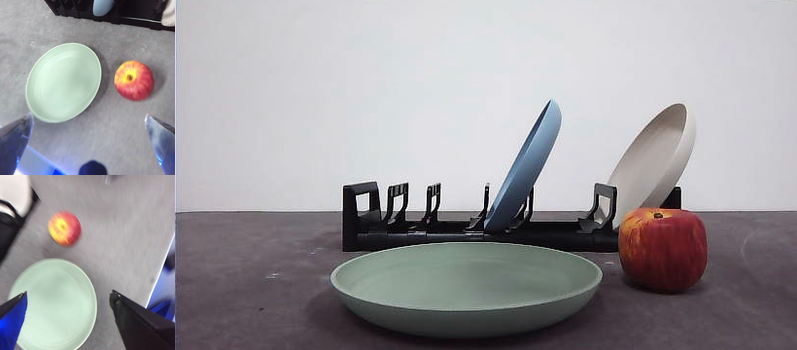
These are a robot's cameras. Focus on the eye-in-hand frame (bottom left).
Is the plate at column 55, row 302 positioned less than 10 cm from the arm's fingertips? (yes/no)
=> no
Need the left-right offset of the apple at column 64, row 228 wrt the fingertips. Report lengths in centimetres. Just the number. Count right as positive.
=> -0.9
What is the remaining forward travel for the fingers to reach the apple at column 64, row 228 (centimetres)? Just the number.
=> 24.9
